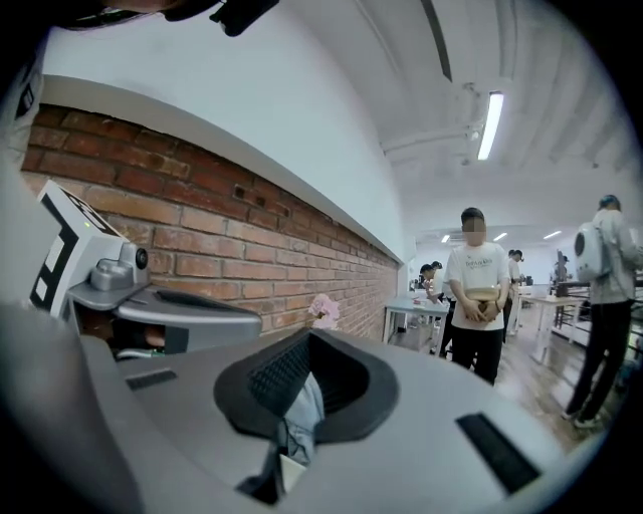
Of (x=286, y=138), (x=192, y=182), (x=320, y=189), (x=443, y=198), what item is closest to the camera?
(x=192, y=182)

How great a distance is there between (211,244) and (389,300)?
2.30 m

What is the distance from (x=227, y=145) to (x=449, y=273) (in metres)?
1.44

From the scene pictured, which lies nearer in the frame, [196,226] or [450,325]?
[196,226]

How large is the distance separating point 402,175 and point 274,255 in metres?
3.05

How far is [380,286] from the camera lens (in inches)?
64.58

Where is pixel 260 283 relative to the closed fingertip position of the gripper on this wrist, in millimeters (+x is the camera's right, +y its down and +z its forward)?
(-170, 33, 356)

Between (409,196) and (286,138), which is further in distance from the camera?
(409,196)

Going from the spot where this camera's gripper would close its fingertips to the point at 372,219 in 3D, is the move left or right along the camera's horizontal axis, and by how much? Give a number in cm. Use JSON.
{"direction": "right", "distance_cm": 38.2}

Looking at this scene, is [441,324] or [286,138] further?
[441,324]

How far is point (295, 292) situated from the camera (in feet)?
1.93

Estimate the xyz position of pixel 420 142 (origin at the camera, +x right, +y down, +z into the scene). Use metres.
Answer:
(1.306, -1.444, 1.415)

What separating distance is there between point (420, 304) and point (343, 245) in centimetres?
171.2

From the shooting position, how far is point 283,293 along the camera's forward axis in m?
0.54

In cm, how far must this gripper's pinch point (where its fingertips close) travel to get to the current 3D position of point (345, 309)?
88.7

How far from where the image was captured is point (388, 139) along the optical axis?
159.5 cm

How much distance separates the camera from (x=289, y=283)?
22.12 inches

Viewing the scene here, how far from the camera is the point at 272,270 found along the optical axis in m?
0.50

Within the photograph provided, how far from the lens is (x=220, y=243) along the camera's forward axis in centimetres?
36.4

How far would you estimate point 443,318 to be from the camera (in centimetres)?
142.3

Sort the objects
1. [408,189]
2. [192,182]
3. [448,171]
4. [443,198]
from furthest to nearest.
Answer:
[408,189]
[443,198]
[448,171]
[192,182]

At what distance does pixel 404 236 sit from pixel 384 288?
1.58m

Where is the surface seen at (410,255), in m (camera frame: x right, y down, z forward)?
(1.873, -0.023, 2.747)

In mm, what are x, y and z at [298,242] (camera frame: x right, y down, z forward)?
(-72, -57, 608)

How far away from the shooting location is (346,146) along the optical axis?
70.2 cm

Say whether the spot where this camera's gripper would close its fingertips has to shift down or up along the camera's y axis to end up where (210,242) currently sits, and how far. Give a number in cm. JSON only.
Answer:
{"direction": "up", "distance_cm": 8.9}

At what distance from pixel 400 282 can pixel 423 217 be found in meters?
1.39
